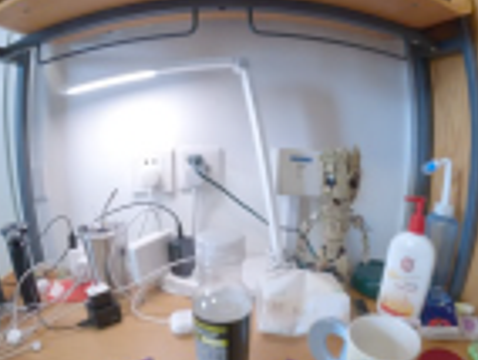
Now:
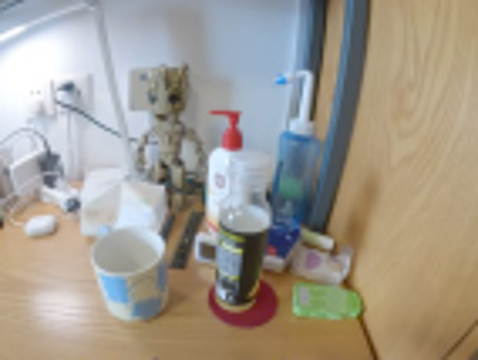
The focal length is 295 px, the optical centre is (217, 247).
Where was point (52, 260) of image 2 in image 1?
hidden
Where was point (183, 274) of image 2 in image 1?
hidden
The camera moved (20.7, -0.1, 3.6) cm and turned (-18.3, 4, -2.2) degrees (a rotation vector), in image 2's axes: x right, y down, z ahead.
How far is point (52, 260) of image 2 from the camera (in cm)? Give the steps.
Match in image 1: hidden, so can't triangulate
Depth ~ 39.1 cm
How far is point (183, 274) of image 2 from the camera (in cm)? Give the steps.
Match in image 1: hidden, so can't triangulate
Depth ~ 39.2 cm
